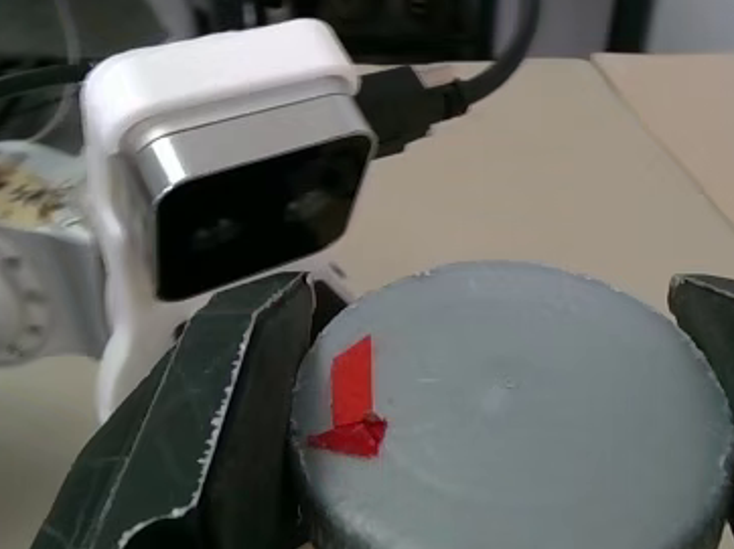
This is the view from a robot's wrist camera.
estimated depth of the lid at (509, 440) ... 77mm
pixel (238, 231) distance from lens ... 142mm
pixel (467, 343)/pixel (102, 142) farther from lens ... Pixel (102, 142)
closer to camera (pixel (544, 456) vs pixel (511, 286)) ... Pixel (544, 456)
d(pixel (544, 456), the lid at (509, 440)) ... 4mm
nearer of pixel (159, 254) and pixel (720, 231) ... Pixel (159, 254)
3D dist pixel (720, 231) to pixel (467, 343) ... 420mm
